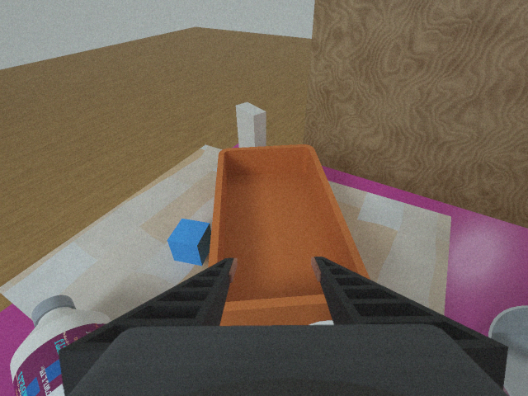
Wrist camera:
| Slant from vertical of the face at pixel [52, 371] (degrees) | 84 |
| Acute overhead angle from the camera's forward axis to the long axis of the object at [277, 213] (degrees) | 4 |
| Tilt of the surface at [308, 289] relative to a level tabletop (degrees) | 0 |
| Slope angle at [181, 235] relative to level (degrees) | 0 |
